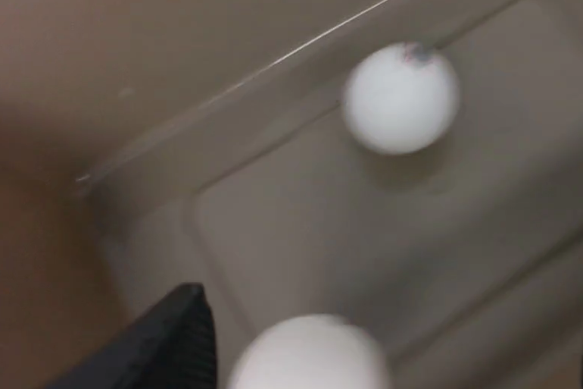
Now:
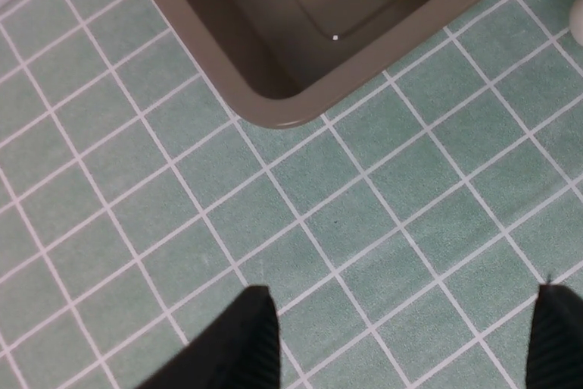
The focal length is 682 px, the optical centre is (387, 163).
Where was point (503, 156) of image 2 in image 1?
out of view
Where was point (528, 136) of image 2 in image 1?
out of view
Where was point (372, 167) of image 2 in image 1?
out of view
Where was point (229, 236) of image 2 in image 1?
out of view
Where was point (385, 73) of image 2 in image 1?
out of view
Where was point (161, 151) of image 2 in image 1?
out of view
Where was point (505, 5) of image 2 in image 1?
out of view
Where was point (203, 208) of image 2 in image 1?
out of view
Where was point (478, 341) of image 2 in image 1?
out of view
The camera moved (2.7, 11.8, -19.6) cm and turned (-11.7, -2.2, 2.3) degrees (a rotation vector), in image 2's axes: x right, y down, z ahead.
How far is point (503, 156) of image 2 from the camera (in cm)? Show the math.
Match in image 1: out of view, so can't triangulate
Depth ≈ 40.9 cm
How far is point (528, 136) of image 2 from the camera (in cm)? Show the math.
Match in image 1: out of view, so can't triangulate
Depth ≈ 41.1 cm
